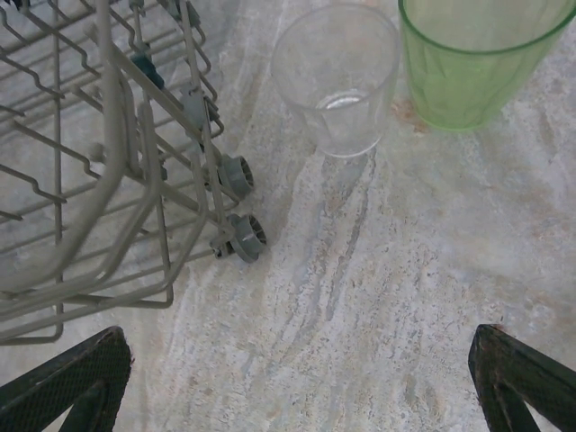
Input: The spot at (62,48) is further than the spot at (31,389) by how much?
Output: 32.0 cm
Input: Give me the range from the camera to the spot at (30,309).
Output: 12.9 cm
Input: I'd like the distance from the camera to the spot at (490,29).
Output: 26.0 cm
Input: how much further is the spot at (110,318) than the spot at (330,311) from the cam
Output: 4.0 cm
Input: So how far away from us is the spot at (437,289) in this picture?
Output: 21.9 cm
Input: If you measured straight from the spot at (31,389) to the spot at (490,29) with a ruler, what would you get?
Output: 32.6 cm
